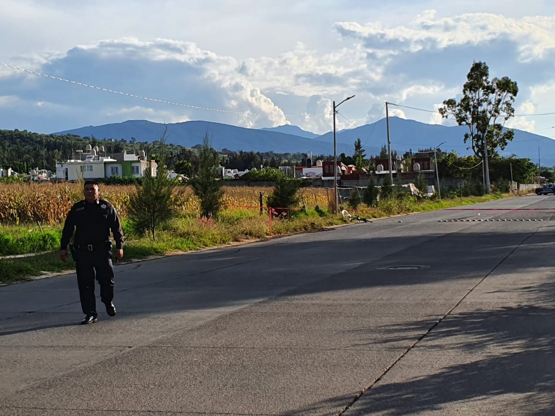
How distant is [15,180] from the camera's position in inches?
1704

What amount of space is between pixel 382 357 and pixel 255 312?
3325 mm

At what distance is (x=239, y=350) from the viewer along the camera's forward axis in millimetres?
7907

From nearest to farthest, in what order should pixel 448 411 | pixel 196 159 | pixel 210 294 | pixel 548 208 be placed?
pixel 448 411
pixel 210 294
pixel 196 159
pixel 548 208

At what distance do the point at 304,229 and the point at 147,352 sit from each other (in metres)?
24.8

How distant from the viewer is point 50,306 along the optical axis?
453 inches

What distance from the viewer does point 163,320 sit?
32.6ft

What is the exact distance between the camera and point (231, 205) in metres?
39.8

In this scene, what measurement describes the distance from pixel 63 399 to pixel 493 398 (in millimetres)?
3444

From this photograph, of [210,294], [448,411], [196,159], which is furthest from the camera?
[196,159]

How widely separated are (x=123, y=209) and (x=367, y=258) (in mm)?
14014

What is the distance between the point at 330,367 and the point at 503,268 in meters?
9.91

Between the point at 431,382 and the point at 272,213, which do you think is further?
the point at 272,213

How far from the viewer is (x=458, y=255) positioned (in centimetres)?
1890

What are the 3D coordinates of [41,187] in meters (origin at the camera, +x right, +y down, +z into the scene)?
(-9.82, -0.86, 31.40)

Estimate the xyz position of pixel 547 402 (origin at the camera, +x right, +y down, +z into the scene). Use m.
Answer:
(2.11, 1.52, 5.88)

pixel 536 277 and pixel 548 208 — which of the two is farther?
pixel 548 208

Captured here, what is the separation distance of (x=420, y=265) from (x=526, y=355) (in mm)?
9138

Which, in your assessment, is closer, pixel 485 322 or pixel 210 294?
pixel 485 322

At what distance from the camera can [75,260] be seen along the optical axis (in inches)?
400

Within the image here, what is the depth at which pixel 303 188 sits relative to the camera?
63.8 m

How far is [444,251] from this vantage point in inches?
789

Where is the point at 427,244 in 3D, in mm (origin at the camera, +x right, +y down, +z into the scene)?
(4476, 1091, 22521)
